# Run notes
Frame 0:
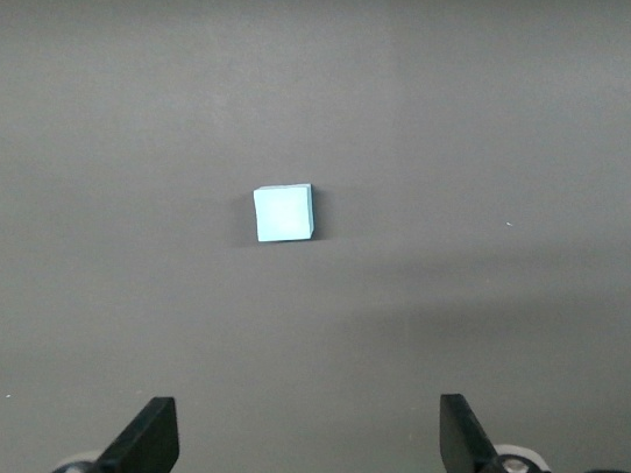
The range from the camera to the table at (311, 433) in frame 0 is six hundred twenty-seven millimetres.
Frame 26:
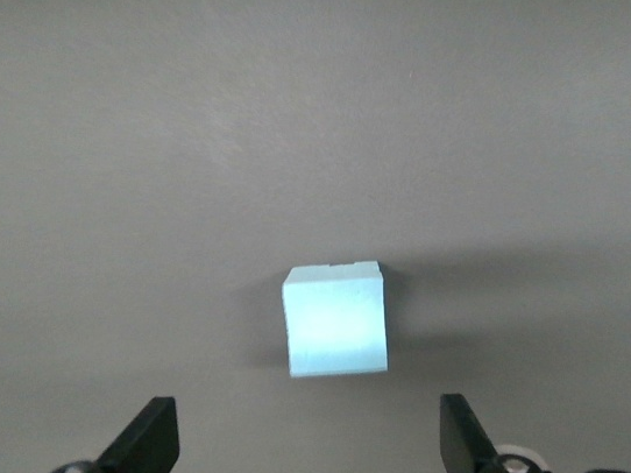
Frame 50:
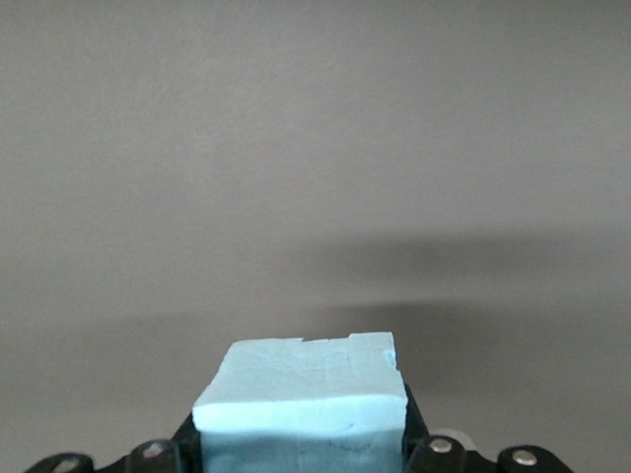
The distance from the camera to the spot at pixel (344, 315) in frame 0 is five hundred ninety-four millimetres.
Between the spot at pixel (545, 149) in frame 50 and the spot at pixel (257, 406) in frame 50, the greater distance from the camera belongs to the spot at pixel (545, 149) in frame 50.
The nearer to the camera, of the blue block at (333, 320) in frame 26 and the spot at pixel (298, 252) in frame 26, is the blue block at (333, 320) in frame 26.
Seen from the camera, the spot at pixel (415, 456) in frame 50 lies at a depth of one hundred nine millimetres.
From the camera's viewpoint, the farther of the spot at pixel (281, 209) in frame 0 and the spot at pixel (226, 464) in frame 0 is the spot at pixel (226, 464) in frame 0.
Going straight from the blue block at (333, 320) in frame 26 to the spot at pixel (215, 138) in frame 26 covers one hundred fifty-two millimetres.
